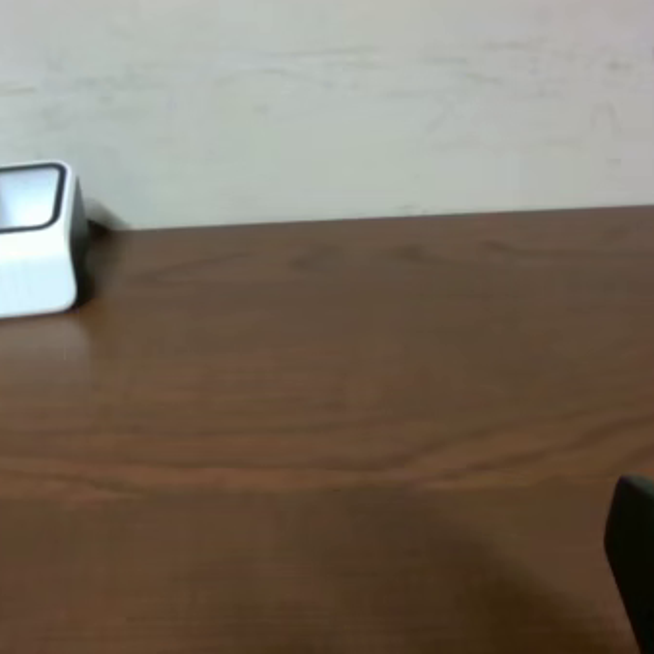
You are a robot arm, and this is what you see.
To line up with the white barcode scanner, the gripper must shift left.
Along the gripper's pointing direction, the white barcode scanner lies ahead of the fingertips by 37 cm.
